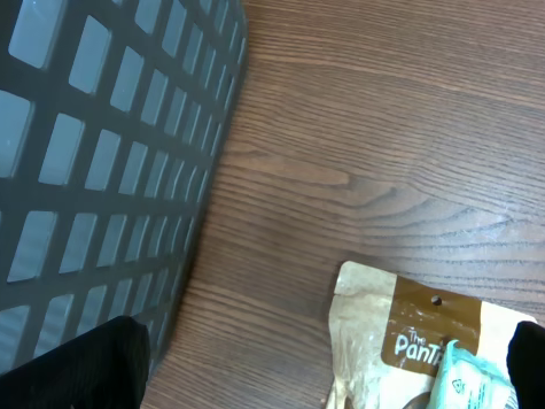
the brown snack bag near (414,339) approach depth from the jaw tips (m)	0.13
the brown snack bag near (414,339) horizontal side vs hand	right
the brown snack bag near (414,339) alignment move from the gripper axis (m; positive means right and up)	[0.07, -0.13]
